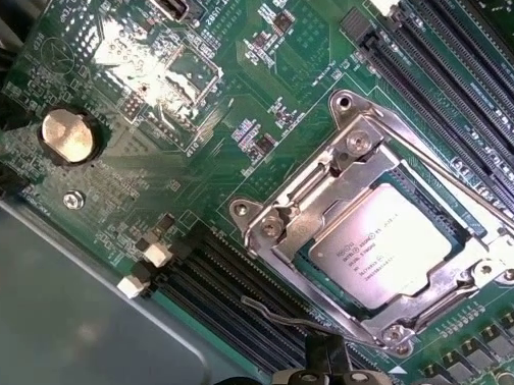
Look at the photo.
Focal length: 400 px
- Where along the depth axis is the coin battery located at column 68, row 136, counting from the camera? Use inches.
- Estimated at 5.9 in.
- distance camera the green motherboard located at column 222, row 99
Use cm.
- 14.4 cm or so.
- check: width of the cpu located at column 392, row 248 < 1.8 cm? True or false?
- False
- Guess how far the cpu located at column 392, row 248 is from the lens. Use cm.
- That's 15.2 cm.
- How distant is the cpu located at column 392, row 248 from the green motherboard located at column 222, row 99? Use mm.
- roughly 83 mm
